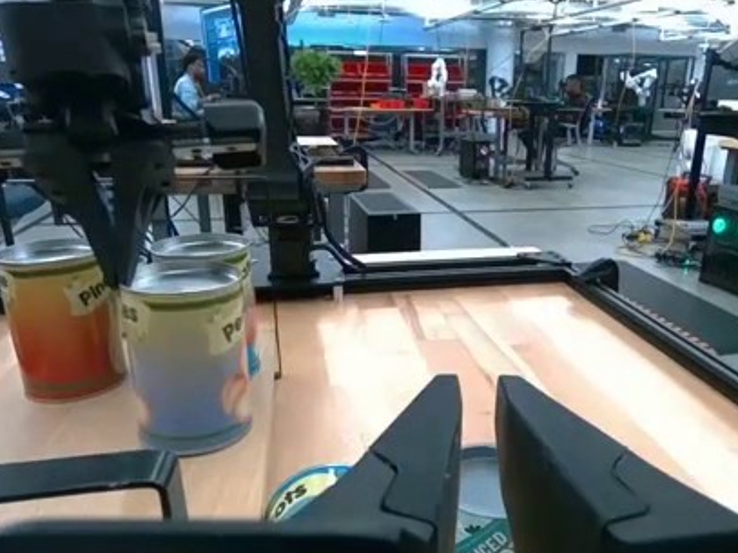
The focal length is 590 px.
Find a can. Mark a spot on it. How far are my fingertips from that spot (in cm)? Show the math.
Where the fingertips would meet: at (484, 407), depth ≈ 10.9 cm
Can: at (57, 296), depth ≈ 38.2 cm
Forward = object depth - fingertip depth = 38.2 - 10.9 = 27.3 cm
Right of the fingertips ≈ -25.4 cm
Down from the fingertips ≈ -2.6 cm
Straight-line distance = sqrt(forward^2 + right^2 + down^2) = sqrt(27.3^2 + (-25.4)^2 + (-2.6)^2) = 37.4 cm
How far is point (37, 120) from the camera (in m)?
0.311
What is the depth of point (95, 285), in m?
0.400
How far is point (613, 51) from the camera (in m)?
4.672
